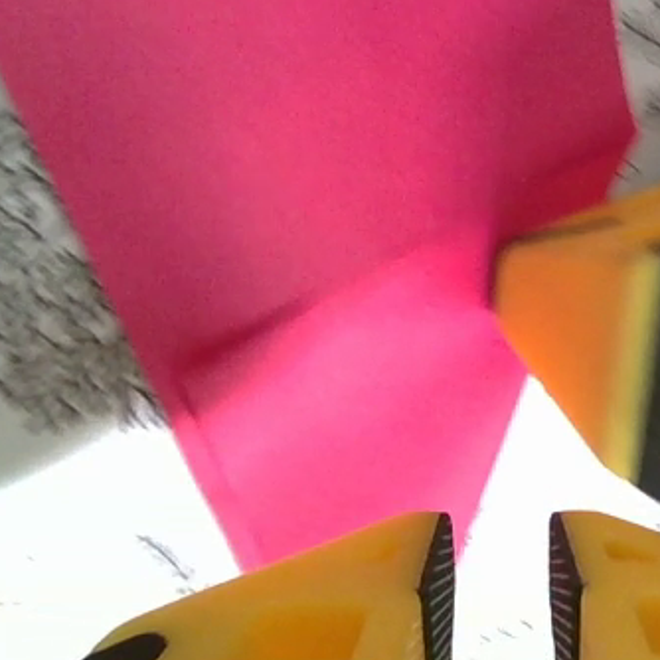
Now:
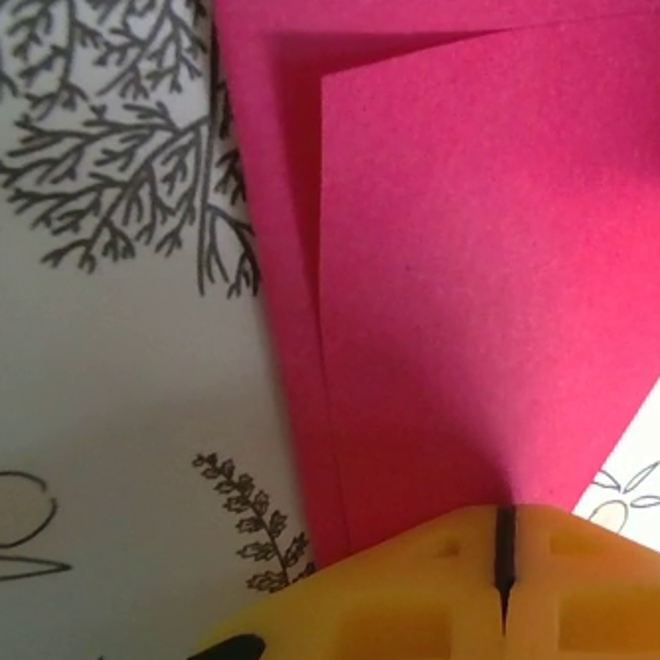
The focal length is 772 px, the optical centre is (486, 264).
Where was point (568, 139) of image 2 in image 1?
[369, 304]
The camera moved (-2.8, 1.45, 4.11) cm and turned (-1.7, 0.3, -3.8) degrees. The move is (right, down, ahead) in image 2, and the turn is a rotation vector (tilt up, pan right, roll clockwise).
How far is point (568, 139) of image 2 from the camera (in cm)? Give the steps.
Same point in image 1: (369, 304)
Lens distortion: small
Corrected for the turn = (369, 304) rotated by (1.7, -0.3, 3.8) degrees = (363, 273)
Parallax in x = 363 - 568 = -205 px
Pixels from centre = 363 - 486 = -123 px
Depth = (focal length * move right - pixels from centre * move ahead) / parallax = (772 * (-2.8) - (-123) * 4.11) / (-205) = (-2161.6 - (-505.53)) / (-205) = -1656.07 / (-205) = 8.1 cm
